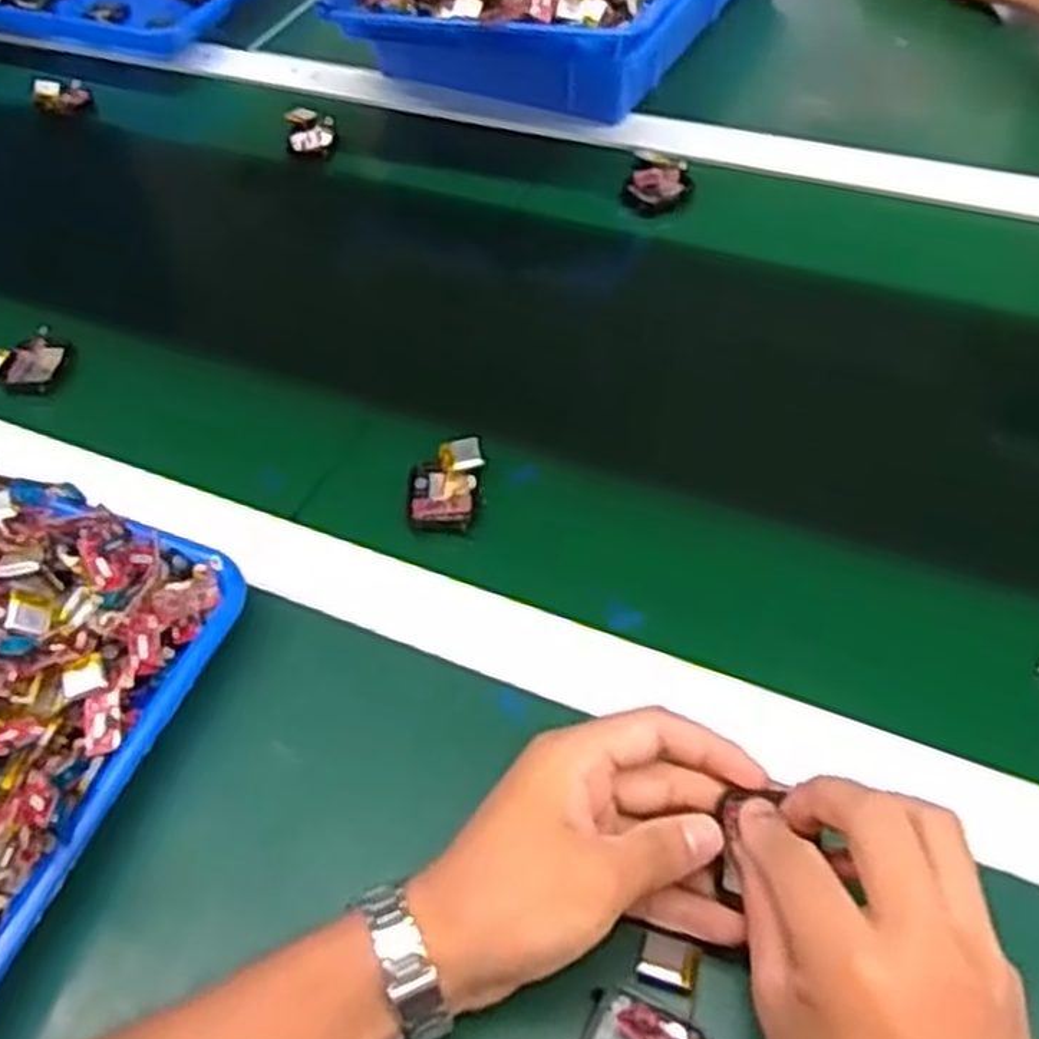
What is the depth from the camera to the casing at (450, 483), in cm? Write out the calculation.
Opposite edges: (457, 437), (457, 532)
Physical span across the line of sight ≈ 5.1 cm
Span in pixels = 532 − 437 = 95 px
Focal length ≈ 1090 px
Distance from the camera = focal length × physical span / span in pixels = 1090 × 5.1 / 95 = 58.5 cm
